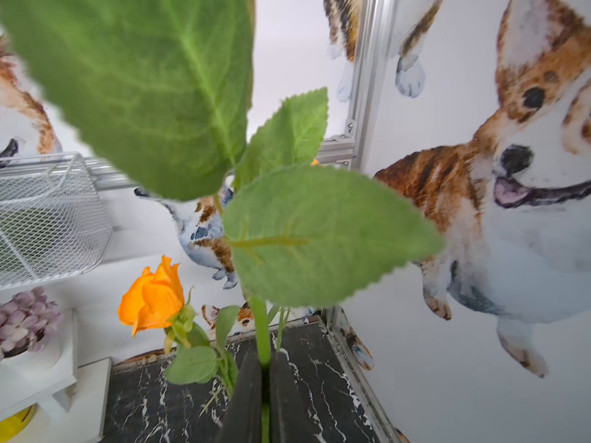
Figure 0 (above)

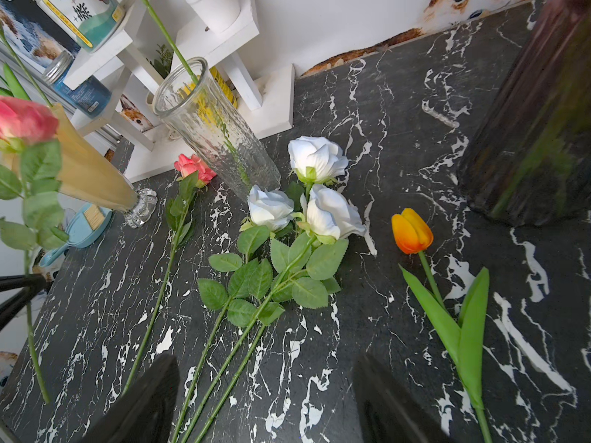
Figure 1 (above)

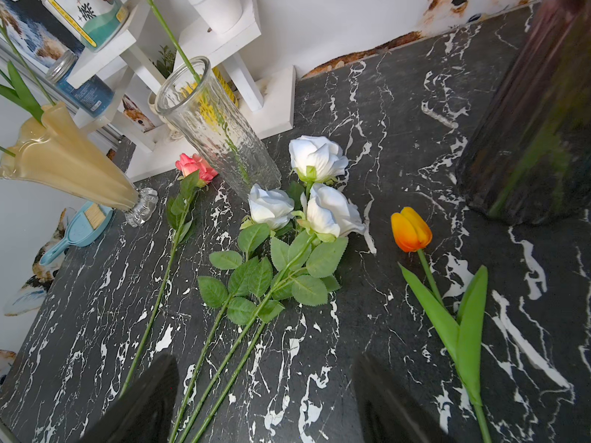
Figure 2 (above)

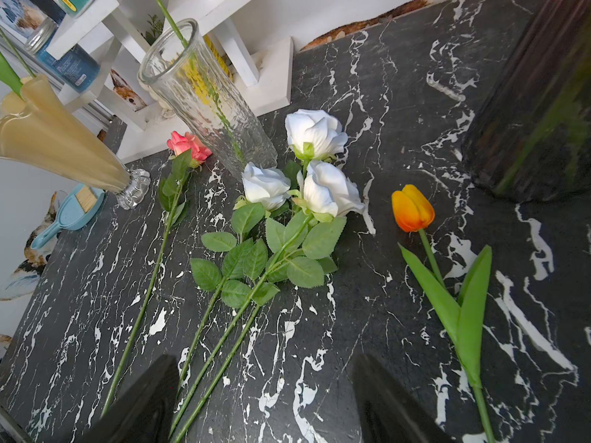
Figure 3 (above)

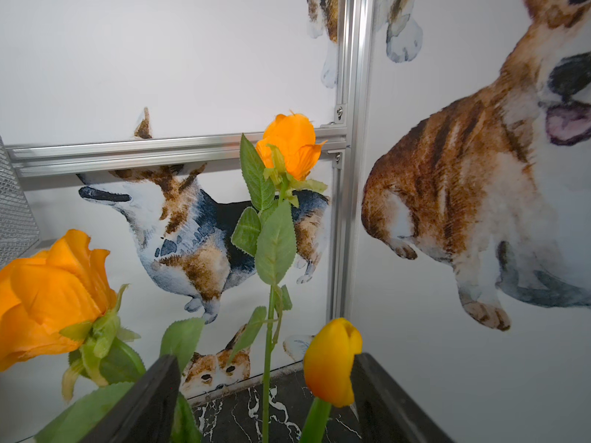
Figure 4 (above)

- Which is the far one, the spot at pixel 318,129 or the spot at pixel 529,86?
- The spot at pixel 318,129
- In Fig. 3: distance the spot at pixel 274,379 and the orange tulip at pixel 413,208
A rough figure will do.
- 22 cm
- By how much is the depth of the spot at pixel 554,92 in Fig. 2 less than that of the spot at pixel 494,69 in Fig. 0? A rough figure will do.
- 10 cm
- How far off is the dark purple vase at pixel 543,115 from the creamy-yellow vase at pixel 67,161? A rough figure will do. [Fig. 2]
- 56 cm
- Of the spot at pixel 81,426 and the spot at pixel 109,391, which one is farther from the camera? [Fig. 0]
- The spot at pixel 109,391
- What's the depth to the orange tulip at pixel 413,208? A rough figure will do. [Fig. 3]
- 26 cm
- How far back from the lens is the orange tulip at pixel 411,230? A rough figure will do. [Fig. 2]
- 27 cm
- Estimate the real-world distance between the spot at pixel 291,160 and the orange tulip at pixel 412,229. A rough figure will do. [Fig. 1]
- 18 cm
